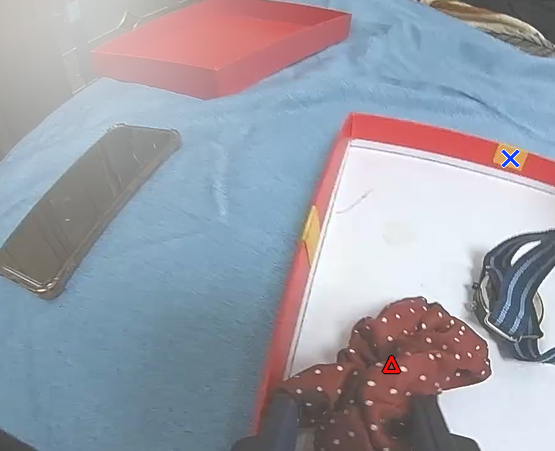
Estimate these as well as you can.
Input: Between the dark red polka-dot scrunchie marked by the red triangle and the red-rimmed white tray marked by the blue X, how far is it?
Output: 8.3 inches
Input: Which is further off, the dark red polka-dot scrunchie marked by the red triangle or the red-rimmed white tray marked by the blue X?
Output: the red-rimmed white tray
